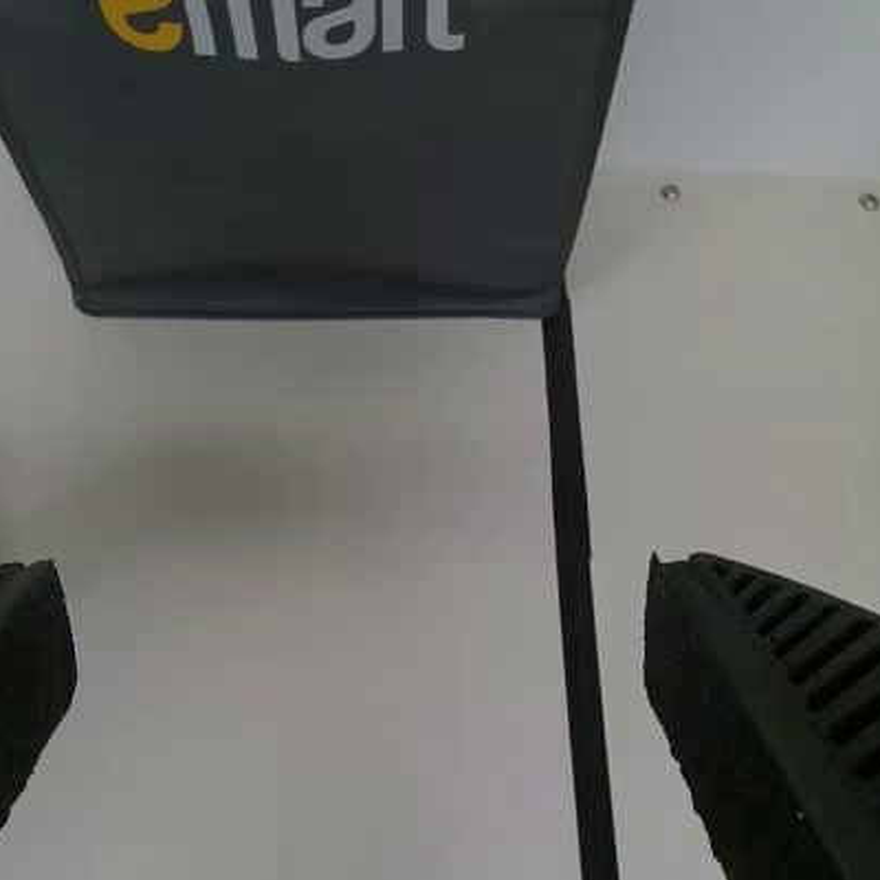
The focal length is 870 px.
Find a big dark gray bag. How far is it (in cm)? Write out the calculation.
Pixel: (225, 155)
Opposite edges: (16, 158), (592, 158)
Size in the image = 592 - 16 = 576 px
Actual size ≈ 28.5 cm
Depth = focal length · actual size / size in the image = 870 · 28.5 / 576 = 43.0 cm
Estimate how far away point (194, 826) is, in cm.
40.5
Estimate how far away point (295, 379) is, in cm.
51.2
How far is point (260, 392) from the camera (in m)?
0.51
